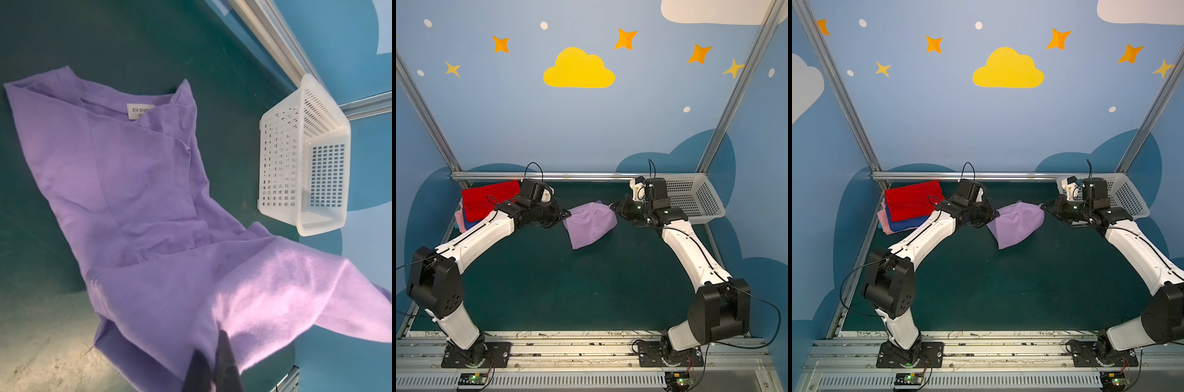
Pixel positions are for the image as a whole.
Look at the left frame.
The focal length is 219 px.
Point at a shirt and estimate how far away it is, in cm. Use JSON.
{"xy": [119, 176], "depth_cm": 24.2}
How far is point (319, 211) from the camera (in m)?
0.609
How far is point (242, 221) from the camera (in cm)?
42.5
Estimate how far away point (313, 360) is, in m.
0.642
